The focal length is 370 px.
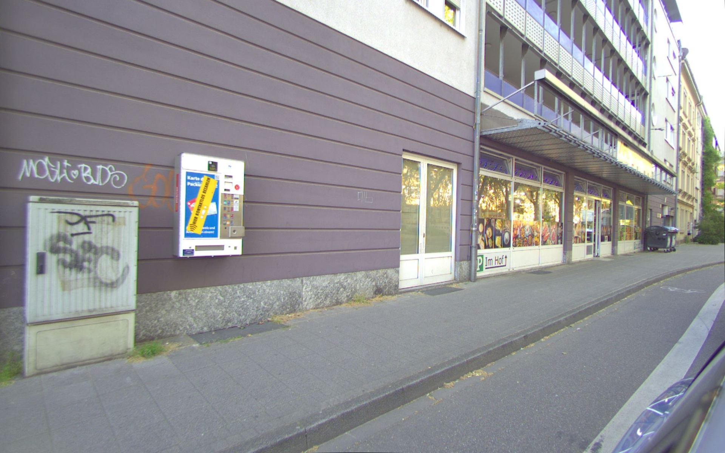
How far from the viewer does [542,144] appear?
9.46m

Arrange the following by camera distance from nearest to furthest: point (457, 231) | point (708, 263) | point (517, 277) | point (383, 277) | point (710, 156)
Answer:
point (383, 277) < point (457, 231) < point (517, 277) < point (708, 263) < point (710, 156)

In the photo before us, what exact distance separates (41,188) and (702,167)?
56.8 metres

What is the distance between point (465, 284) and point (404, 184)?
7.99 feet

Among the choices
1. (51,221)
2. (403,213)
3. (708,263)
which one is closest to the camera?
(51,221)

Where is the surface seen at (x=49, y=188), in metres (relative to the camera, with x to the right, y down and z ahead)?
(-2.71, -0.28, 3.29)

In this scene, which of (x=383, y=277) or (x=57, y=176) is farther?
(x=383, y=277)

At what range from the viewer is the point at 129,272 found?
3429 mm

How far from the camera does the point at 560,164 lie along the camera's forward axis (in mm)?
11729

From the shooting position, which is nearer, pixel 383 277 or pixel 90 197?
pixel 90 197

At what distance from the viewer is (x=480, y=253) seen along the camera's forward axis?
870 cm

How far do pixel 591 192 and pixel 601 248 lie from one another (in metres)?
2.80

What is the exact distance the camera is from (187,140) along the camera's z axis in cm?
407

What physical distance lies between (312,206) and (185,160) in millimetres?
1858

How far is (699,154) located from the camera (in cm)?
3893

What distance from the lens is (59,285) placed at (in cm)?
307

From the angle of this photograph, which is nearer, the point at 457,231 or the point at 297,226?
the point at 297,226

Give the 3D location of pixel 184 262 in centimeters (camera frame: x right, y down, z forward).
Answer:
(-187, 42, 404)

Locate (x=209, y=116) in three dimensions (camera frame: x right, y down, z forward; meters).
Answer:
(-1.67, -1.15, 4.22)

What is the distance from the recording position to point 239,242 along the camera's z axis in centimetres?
420

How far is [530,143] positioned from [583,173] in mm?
5541

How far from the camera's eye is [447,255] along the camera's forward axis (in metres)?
7.77

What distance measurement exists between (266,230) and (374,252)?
2.01 metres
